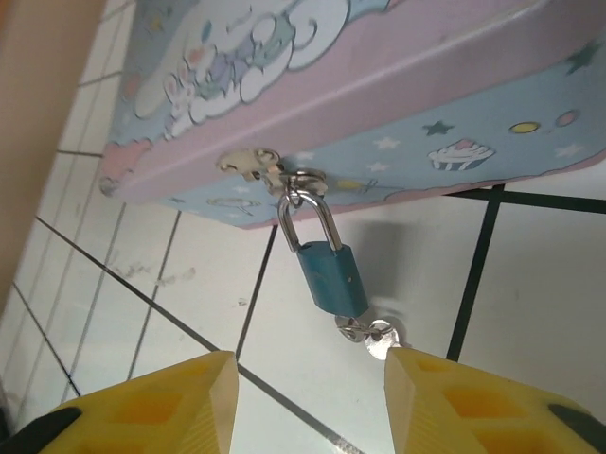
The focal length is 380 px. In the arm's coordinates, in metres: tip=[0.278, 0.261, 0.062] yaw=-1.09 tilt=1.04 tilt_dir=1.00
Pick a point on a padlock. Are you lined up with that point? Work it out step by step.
Padlock: pixel (331, 276)
Spot straight below the gripper: (408, 370)
Error right in the image ≈ -0.011 m
Error up in the image ≈ 0.031 m
Image right, in the arm's axes = (cos(yaw), sin(yaw)) = (cos(-1.09), sin(-1.09)) = (0.462, -0.887)
Image up, in the arm's axes = (-sin(yaw), cos(yaw)) = (0.887, 0.462)
Move = error right · image right + error up · image up = -0.011 · (0.462, -0.887) + 0.031 · (0.887, 0.462) = (0.022, 0.024) m
Target = tip + move = (0.278, 0.261) + (0.022, 0.024) = (0.300, 0.285) m
Length of the move = √(0.022² + 0.024²) = 0.033 m
Lined up (within 0.02 m)? 0.033 ≥ 0.02, so no
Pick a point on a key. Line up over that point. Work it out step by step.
Key: pixel (371, 333)
Spot straight below the gripper: (408, 370)
Error right in the image ≈ -0.013 m
Error up in the image ≈ 0.014 m
Image right, in the arm's axes = (cos(yaw), sin(yaw)) = (cos(-1.09), sin(-1.09)) = (0.462, -0.887)
Image up, in the arm's axes = (-sin(yaw), cos(yaw)) = (0.887, 0.462)
Move = error right · image right + error up · image up = -0.013 · (0.462, -0.887) + 0.014 · (0.887, 0.462) = (0.006, 0.018) m
Target = tip + move = (0.278, 0.261) + (0.006, 0.018) = (0.284, 0.279) m
Length of the move = √(0.006² + 0.018²) = 0.019 m
Lined up already (within 0.02 m)? 0.019 < 0.02, so yes
